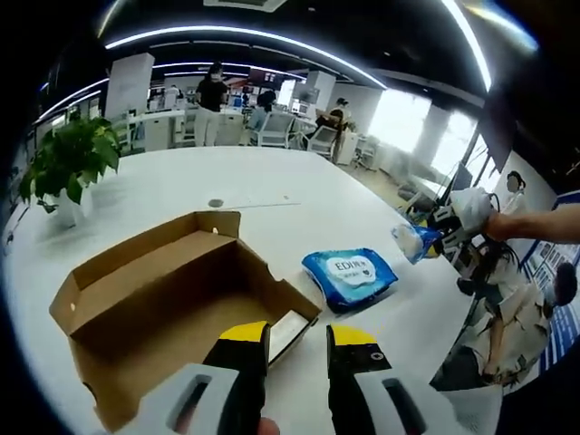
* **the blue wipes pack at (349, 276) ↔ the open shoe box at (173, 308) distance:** 29.1 centimeters
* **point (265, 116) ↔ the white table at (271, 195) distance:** 206.7 centimeters
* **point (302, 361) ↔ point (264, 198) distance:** 43.7 centimeters
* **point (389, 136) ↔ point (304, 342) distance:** 490.6 centimeters
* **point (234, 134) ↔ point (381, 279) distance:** 289.4 centimeters
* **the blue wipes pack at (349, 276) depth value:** 32.7 centimeters
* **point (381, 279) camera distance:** 34.7 centimeters
